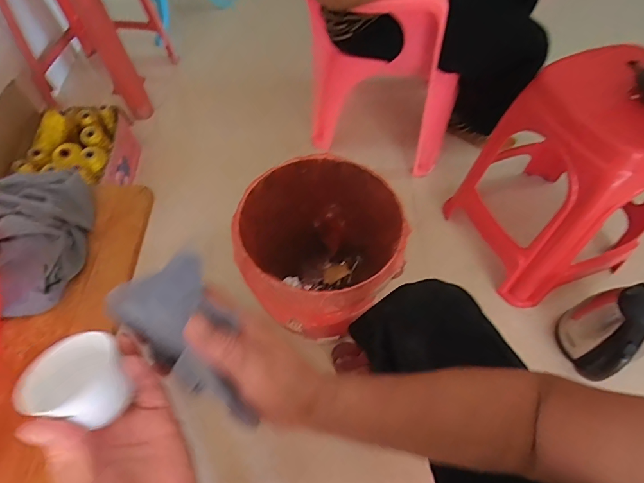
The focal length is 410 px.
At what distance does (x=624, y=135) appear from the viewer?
0.687 meters

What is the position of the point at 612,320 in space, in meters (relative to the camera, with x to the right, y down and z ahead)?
(0.560, 0.153, 0.784)

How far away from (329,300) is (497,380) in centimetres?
36.6

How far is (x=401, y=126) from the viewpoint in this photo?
120.4 centimetres

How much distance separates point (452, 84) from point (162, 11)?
115.5 centimetres

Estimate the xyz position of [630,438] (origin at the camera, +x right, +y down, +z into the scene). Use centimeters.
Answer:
(18.9, 12.1, 24.9)

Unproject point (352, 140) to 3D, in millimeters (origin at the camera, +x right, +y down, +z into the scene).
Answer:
(91, -303, 1226)

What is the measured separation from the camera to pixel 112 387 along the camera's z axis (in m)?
0.243

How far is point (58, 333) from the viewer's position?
1.287ft

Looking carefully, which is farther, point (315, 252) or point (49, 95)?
point (49, 95)

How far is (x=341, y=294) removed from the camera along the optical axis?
67.2cm

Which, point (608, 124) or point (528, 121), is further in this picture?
point (528, 121)

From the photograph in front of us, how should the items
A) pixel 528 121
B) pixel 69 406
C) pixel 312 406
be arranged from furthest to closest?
1. pixel 528 121
2. pixel 312 406
3. pixel 69 406

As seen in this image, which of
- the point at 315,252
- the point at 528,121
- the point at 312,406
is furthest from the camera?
the point at 315,252

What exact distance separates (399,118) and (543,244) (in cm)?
55.7

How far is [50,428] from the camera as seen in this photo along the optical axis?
222 millimetres

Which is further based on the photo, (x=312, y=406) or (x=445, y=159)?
(x=445, y=159)

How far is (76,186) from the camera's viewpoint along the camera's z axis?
465 mm

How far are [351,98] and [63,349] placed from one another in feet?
3.362

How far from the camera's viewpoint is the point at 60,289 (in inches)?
16.19

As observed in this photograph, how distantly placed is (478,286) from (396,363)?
58.6cm

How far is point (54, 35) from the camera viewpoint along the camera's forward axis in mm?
1366

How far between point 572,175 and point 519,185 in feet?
1.634
